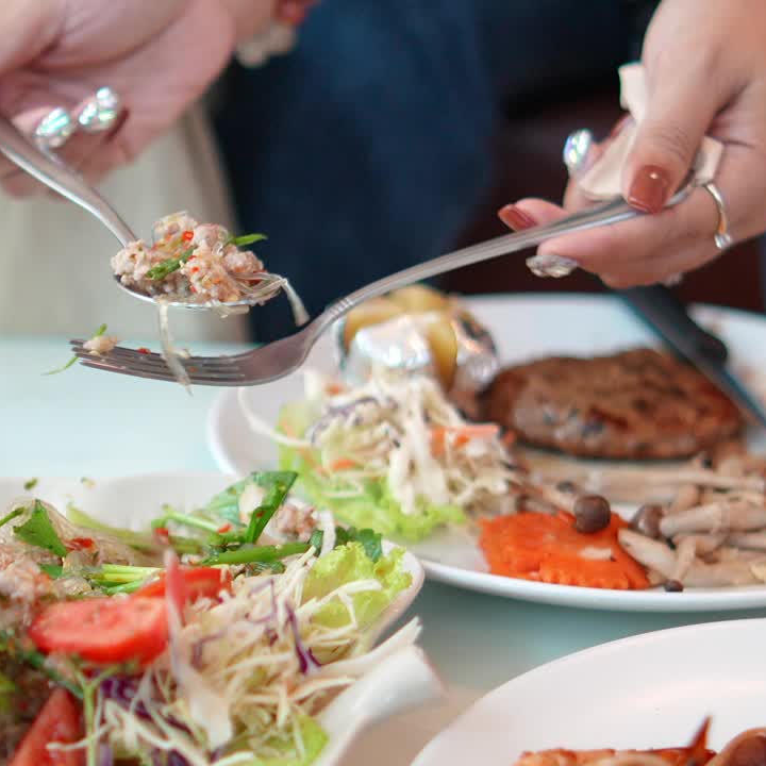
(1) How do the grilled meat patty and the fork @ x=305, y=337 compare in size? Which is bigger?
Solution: the fork
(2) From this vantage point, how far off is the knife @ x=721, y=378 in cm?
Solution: approx. 57.5cm
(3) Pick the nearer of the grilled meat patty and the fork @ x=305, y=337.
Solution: the fork
